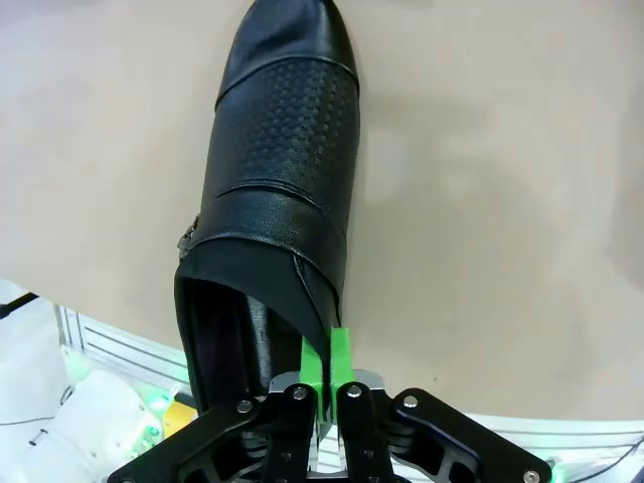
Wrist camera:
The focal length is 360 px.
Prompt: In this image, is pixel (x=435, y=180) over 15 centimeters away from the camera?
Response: Yes

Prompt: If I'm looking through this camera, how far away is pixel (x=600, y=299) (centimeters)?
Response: 21.1

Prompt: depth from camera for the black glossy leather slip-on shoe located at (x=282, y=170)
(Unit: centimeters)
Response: 14.5

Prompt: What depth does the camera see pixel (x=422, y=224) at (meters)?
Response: 0.219

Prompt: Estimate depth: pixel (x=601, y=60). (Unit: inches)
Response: 6.5

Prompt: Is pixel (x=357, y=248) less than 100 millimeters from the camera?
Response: No

